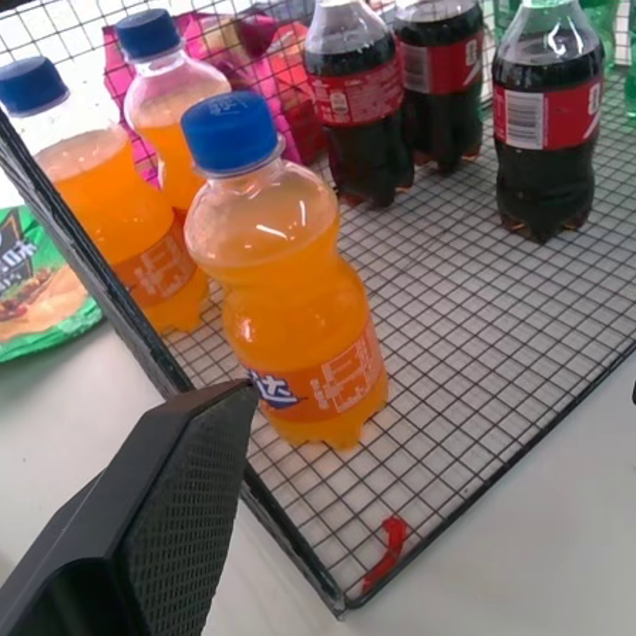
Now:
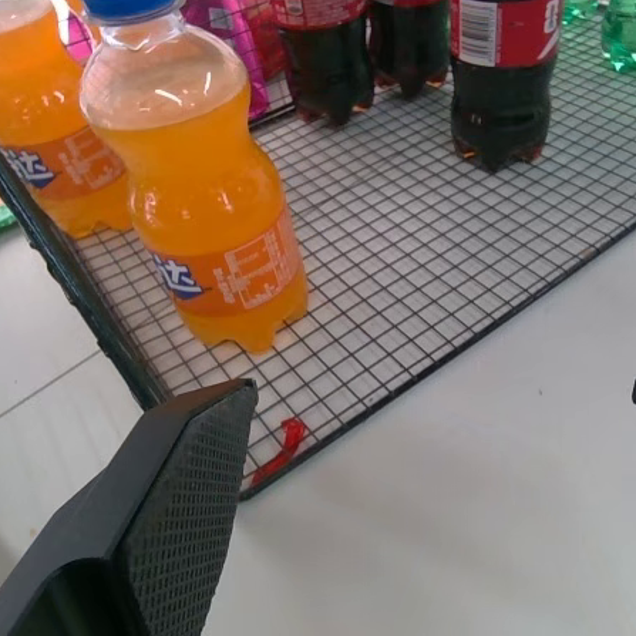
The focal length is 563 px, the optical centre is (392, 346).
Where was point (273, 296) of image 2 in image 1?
[363, 397]
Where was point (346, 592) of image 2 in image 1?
out of view
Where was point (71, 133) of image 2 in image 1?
[146, 248]
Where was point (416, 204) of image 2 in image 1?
[473, 281]
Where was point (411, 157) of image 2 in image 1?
[460, 233]
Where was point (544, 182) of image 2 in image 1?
[595, 249]
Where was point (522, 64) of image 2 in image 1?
[569, 145]
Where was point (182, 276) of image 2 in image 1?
[279, 389]
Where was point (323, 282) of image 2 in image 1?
[397, 370]
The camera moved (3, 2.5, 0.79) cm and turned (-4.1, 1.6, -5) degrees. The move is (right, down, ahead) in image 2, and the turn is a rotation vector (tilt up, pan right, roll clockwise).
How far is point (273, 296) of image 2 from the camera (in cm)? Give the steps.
Same point in image 1: (363, 397)
Lens distortion: small
Without the rotation = (363, 397) rotated by (4.1, -1.6, 5) degrees = (345, 353)
Parallax in x = 345 - 273 = 72 px
Pixels from centre = 345 - 392 = -47 px
Depth = (focal length * move right - pixels from centre * move ahead) / parallax = (563 * 3 - (-47) * 0.79) / 72 = (1689 - (-37.13)) / 72 = 1726.13 / 72 = 24.0 cm
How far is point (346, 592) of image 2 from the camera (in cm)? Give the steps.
Same point in image 1: out of view, so can't triangulate
Depth by eye ~ 19.1 cm
